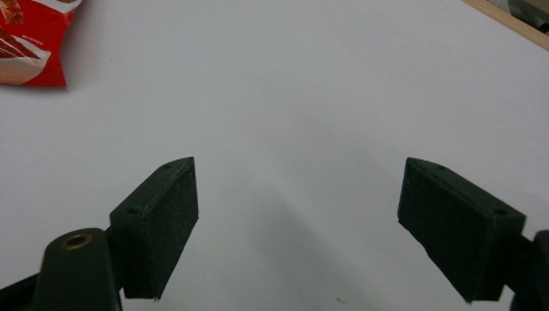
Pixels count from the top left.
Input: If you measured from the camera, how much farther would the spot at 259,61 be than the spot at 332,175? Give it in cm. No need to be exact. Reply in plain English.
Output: The spot at 259,61 is more remote from the camera than the spot at 332,175 by 4 cm.
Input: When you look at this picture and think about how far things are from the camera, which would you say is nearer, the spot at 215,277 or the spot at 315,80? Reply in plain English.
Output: Measured from the camera, the closer of the spot at 215,277 and the spot at 315,80 is the spot at 215,277.
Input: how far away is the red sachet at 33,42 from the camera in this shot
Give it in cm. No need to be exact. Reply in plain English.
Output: The distance between the camera and the red sachet at 33,42 comes out to 16 cm.
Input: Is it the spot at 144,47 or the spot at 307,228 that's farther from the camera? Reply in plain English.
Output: From the camera's viewpoint, the farther of the spot at 144,47 and the spot at 307,228 is the spot at 144,47.
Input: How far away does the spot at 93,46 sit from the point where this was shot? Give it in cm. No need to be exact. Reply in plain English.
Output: From the lens, the spot at 93,46 is about 19 cm away.
